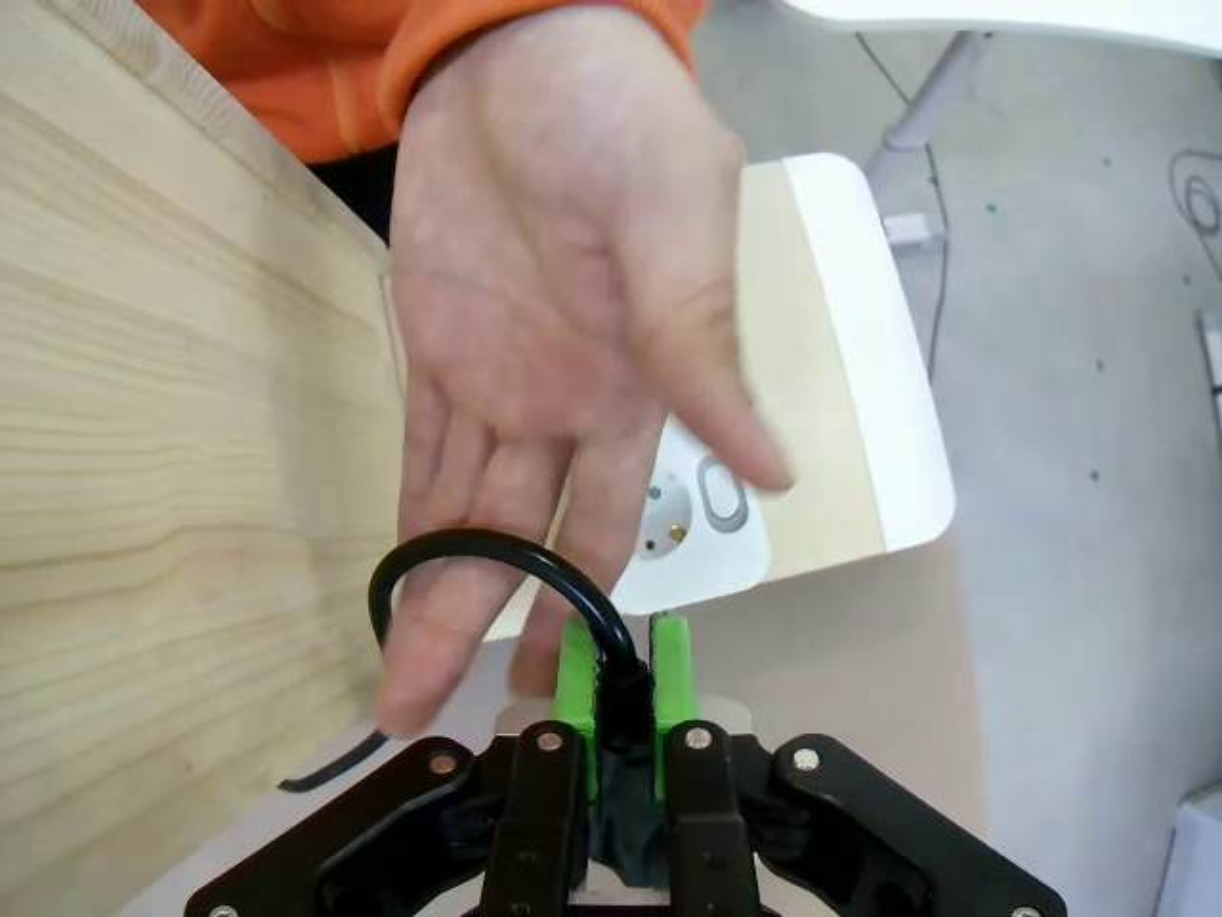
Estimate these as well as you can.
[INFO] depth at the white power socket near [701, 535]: 0.27m
